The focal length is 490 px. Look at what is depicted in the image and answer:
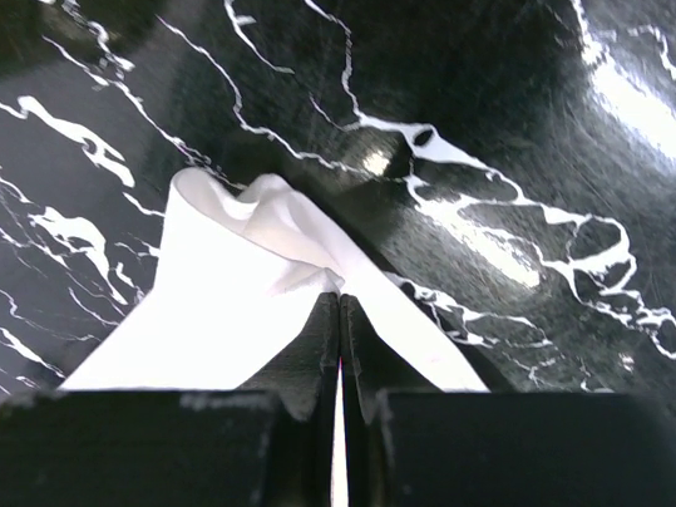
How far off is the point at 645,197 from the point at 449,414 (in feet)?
0.45

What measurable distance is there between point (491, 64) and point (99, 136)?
0.472ft

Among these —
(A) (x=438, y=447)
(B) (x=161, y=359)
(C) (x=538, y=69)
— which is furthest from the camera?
(B) (x=161, y=359)

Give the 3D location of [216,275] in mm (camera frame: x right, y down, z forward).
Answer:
(-49, 9, 200)

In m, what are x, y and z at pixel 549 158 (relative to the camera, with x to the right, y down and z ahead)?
(0.062, -0.028, 0.141)

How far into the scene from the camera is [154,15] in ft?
0.50

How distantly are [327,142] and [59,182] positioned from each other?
12.5 cm

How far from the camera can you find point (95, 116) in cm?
18.2

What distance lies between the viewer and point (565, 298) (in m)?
0.17

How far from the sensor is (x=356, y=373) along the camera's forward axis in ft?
0.29

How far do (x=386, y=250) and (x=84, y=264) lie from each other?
0.15m

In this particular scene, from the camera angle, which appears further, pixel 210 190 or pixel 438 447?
pixel 210 190

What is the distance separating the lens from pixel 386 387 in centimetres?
8.1

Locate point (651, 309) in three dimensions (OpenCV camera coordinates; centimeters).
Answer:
(10.3, 1.8, 15.9)

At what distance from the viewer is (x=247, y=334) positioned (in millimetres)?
207

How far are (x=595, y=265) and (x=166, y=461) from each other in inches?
6.13

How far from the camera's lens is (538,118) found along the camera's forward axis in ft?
0.44

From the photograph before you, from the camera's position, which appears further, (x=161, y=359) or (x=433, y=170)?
(x=161, y=359)

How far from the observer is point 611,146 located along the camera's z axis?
13.4cm

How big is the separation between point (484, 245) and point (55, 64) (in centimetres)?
16.4

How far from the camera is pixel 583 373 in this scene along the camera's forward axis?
18.2 centimetres

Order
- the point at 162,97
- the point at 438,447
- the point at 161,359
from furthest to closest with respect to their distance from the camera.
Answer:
the point at 161,359 > the point at 162,97 > the point at 438,447
